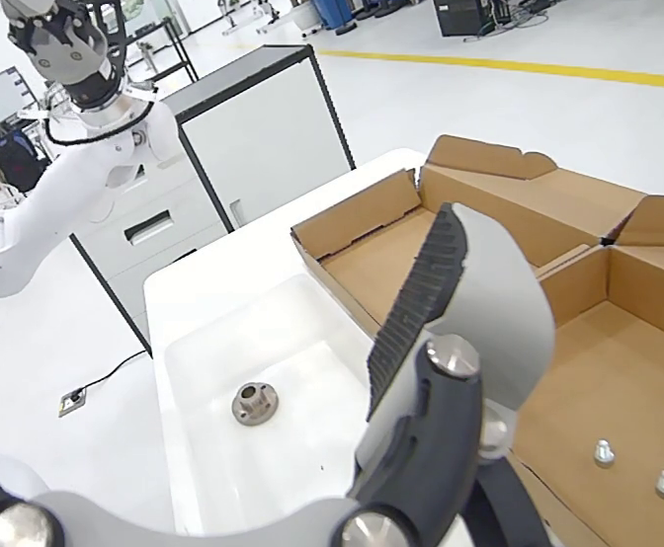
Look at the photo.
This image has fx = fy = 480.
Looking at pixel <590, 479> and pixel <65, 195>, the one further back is pixel <65, 195>.
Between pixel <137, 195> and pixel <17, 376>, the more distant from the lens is pixel <17, 376>.
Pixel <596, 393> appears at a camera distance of 47.8cm.
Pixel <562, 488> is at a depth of 42.2cm.
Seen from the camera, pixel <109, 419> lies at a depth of 172.2cm.
